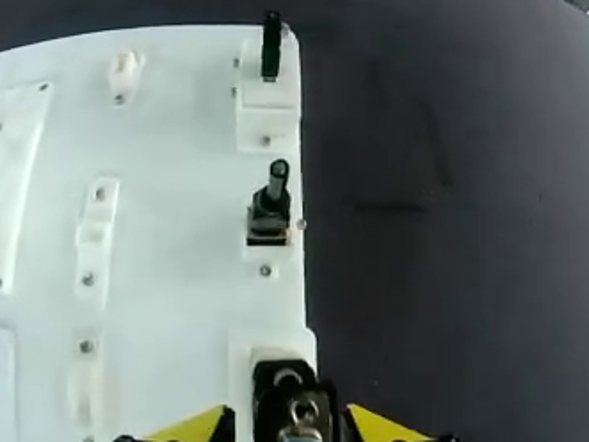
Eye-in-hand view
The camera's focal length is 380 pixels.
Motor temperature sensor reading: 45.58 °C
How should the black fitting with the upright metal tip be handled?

Grip it gently and avoid bending the tip.

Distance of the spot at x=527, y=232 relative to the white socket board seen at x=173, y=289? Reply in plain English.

20.3 cm

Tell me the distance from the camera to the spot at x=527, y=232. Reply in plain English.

Approximately 20.1 cm.

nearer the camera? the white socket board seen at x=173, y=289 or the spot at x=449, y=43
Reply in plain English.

Looks like the white socket board seen at x=173, y=289.

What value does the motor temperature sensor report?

The motor temperature sensor reports 45.58 °C.

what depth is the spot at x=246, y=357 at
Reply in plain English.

14.8 cm.

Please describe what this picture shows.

The picture shows a white board with several screws and black fittings mounted on it, resting against a dark surface, with black and yellow gripper parts visible at the bottom edge.

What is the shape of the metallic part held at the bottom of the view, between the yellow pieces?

It has a rounded, ring-like shape.

